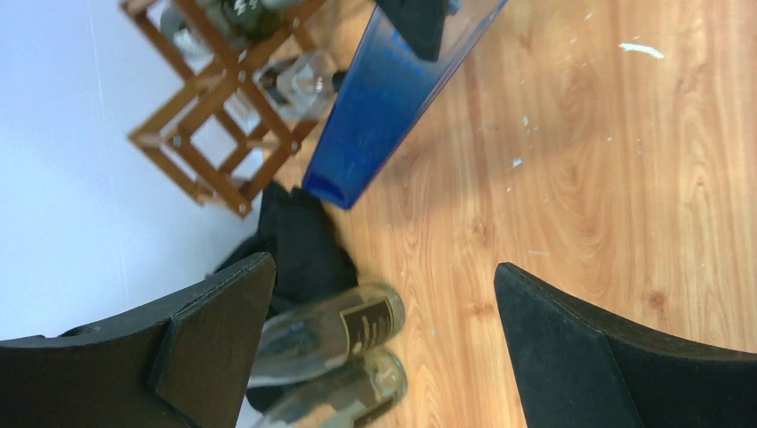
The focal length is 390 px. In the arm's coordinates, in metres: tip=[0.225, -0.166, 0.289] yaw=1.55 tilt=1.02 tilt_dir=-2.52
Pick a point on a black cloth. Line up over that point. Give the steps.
Black cloth: at (298, 242)
Where the gripper would land: (598, 215)
Error right in the picture ≈ -0.354 m
Error up in the picture ≈ -0.065 m
Picture right, in the arm's axes = (cos(yaw), sin(yaw)) = (cos(1.55), sin(1.55)) = (0.021, 1.000)
Picture up, in the arm's axes = (-sin(yaw), cos(yaw)) = (-1.000, 0.021)
Move = error right × picture right + error up × picture up = -0.354 × (0.021, 1.000) + (-0.065) × (-1.000, 0.021) = (0.058, -0.355) m
New position = tip + move = (0.225, -0.166) + (0.058, -0.355) = (0.283, -0.521) m
Length of the move = √(0.058² + (-0.355)²) = 0.360 m
Lined up already (within 0.02 m)? 0.360 ≥ 0.02, so no
